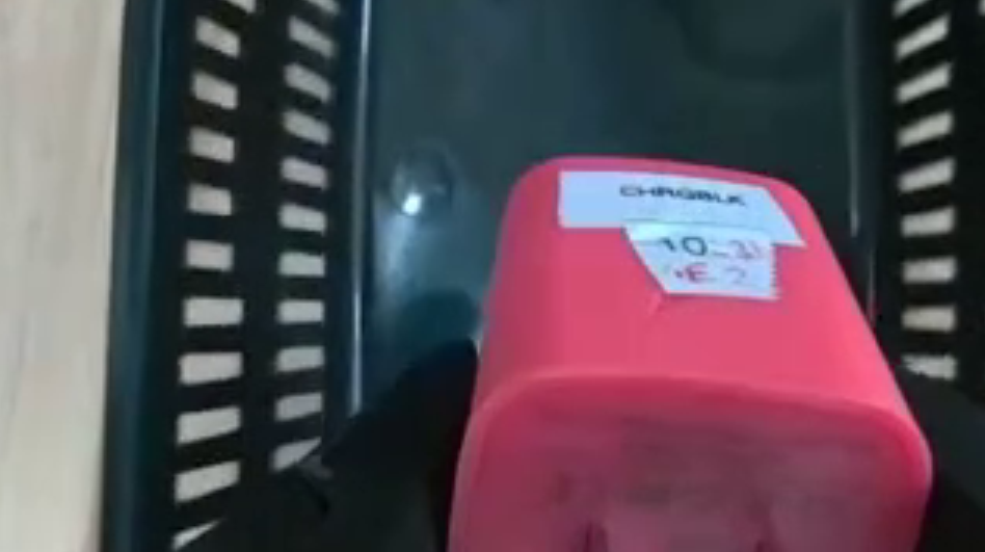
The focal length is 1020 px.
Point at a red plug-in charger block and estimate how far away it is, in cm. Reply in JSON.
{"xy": [690, 491], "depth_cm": 7.1}
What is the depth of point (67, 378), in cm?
17.0
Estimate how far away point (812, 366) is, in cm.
7.2
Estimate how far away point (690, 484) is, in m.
0.071
